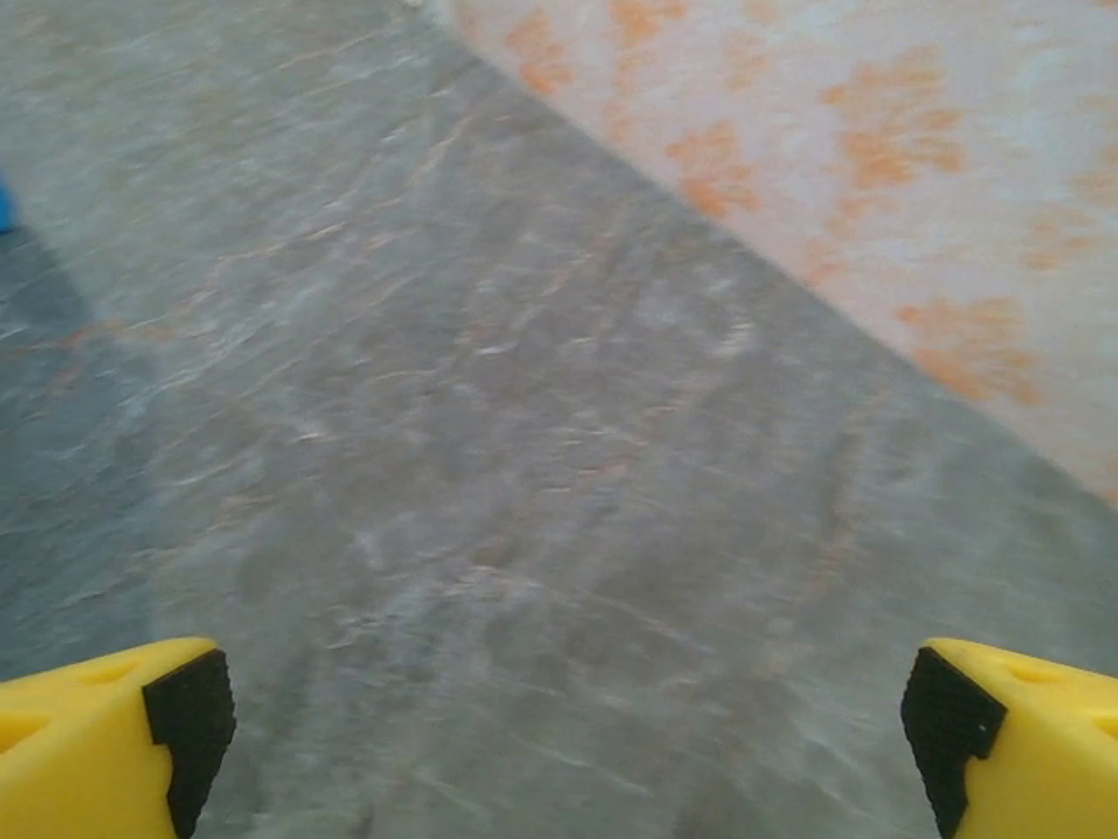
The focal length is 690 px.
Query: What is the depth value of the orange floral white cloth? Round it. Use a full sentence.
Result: The depth of the orange floral white cloth is 24 centimeters.
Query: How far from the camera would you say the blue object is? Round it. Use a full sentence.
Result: The distance between the lens and the blue object is 23 centimeters.
